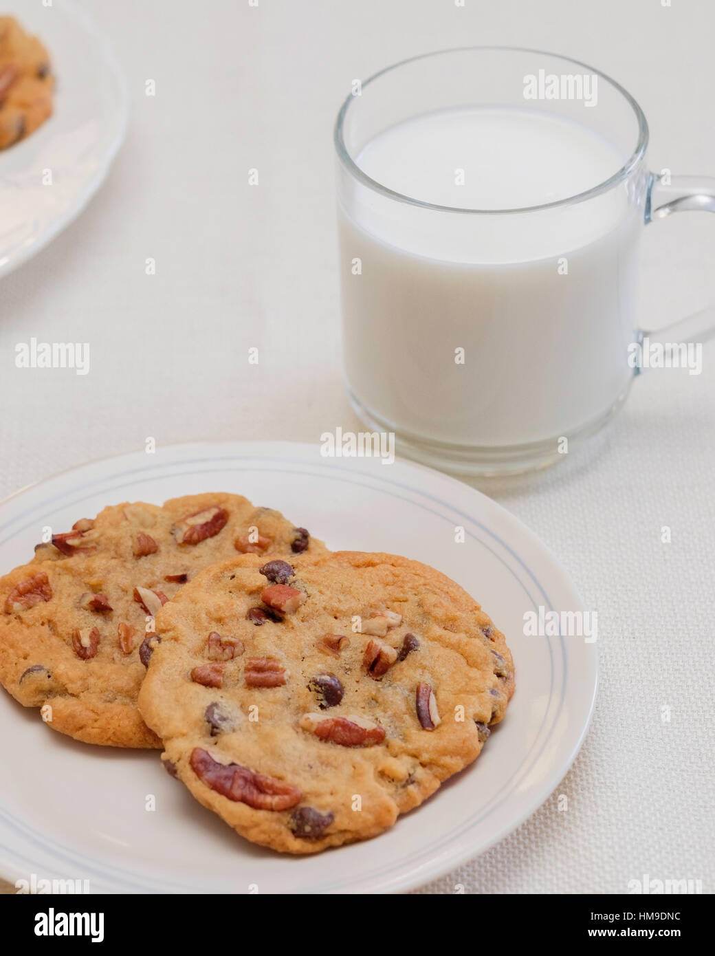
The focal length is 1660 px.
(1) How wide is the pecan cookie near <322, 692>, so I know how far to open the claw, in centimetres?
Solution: 9.4 cm
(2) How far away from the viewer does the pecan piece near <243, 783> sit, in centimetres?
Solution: 39.4 cm
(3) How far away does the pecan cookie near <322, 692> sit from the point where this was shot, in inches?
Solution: 16.4 in
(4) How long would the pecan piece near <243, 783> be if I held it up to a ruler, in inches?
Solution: 1.1 in
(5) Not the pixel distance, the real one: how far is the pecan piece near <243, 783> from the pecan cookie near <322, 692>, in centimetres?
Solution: 3.5 cm
